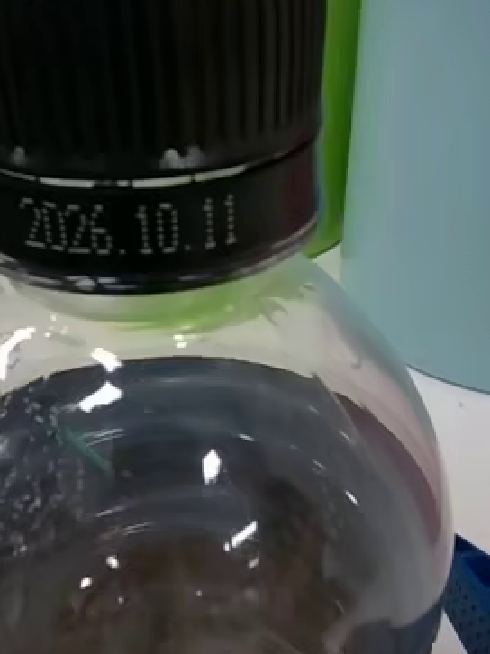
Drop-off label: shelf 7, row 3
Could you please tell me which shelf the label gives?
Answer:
The label gives shelf 7.
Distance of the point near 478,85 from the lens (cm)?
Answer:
Around 24.0 cm.
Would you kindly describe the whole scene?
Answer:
A transparent bottle with a black cap fills most of the view, and the band below the cap is printed with 2026.10.11. Behind it are a bright green object and a pale blue object with a curved base, on a white surface. A darker blue object with small dots or holes is partly visible at the lower right edge.
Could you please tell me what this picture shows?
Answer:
It is a close-up of the upper part of a clear bottle with a black ridged cap and dark-looking contents, with some coloured objects behind it.
